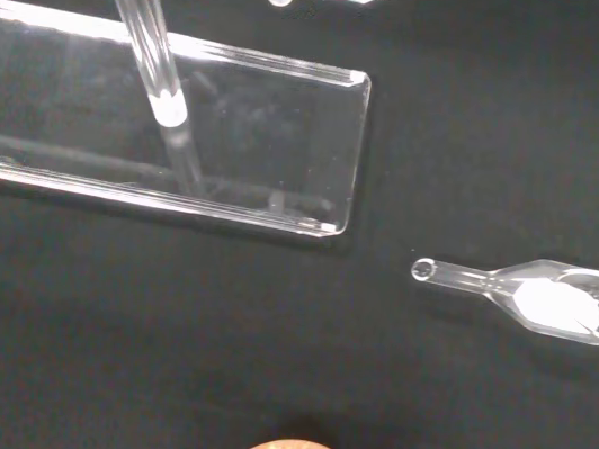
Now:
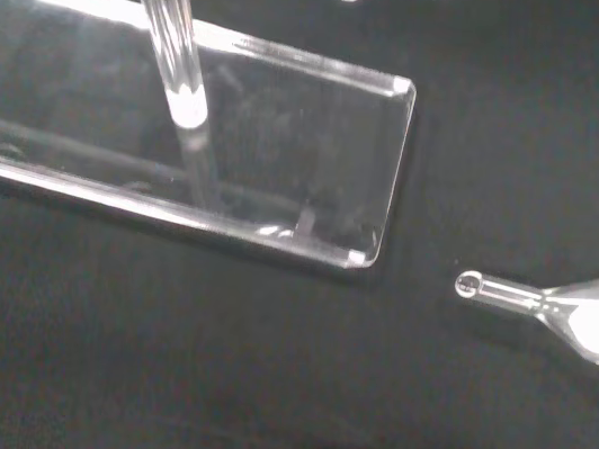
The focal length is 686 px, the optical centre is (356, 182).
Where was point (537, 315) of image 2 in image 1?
[484, 293]
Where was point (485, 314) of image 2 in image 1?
[439, 293]
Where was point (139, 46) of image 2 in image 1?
[121, 59]
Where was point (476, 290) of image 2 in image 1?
[430, 275]
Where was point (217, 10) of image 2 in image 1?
[195, 24]
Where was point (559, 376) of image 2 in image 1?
[504, 346]
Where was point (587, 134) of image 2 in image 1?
[531, 130]
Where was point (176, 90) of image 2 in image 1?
[157, 95]
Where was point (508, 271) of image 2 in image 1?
[459, 255]
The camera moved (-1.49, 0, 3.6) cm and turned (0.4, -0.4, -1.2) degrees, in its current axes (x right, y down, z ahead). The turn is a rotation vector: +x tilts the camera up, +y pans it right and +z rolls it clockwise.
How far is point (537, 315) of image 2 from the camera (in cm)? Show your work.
In image 1: (484, 293)
Lens distortion: small
Without the rotation = (484, 293) rotated by (-0.4, 0.4, 1.2) degrees = (487, 301)
Parallax in x = 487 − 537 = -50 px
Pixels from centre = 487 − 356 = 131 px
Depth = (focal length × move right − pixels from centre × move ahead) / parallax = (686 × (-1.49) − 131 × 3.6) / (-50) = (-1022.14 − 471.6) / (-50) = -1493.74 / (-50) = 29.9 cm
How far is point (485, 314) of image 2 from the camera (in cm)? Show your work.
In image 1: (439, 293)
Lens distortion: small
Without the rotation = (439, 293) rotated by (-0.4, 0.4, 1.2) degrees = (442, 300)
Parallax in x = 442 − 485 = -43 px
Pixels from centre = 442 − 356 = 86 px
Depth = (focal length × move right − pixels from centre × move ahead) / parallax = (686 × (-1.49) − 86 × 3.6) / (-43) = (-1022.14 − 309.6) / (-43) = -1331.74 / (-43) = 31.0 cm
